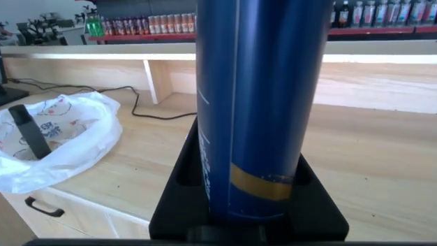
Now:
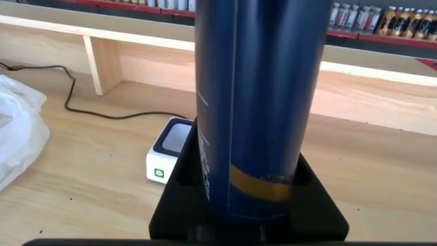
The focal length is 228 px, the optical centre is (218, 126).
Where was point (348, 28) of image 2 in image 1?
[401, 23]
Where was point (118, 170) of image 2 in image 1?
[167, 151]
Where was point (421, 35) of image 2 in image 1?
out of view
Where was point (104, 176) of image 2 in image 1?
[157, 155]
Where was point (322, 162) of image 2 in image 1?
[338, 144]
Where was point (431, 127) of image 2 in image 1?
out of view
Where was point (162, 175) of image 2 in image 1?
hidden
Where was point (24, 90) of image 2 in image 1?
[106, 101]
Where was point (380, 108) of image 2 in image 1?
[406, 94]
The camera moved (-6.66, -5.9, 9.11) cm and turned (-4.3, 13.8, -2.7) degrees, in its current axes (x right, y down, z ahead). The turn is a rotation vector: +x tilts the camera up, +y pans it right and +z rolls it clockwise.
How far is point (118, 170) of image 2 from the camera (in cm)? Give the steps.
Same point in image 1: (167, 151)
Lens distortion: small
Without the rotation = (167, 151) rotated by (4.3, -13.8, 2.7) degrees = (104, 131)
Disparity in y = 131 - 170 = -39 px
Pixels from centre = 131 - 126 = 5 px
Depth = (focal length · move down - pixels from centre · move ahead) / disparity = (228 · (-5.9) - 5 · 9.11) / (-39) = (-1345.2 - 45.55) / (-39) = -1390.75 / (-39) = 35.7 cm
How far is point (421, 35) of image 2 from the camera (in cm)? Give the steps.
Same point in image 1: out of view, so can't triangulate
Depth by eye ≈ 159.9 cm
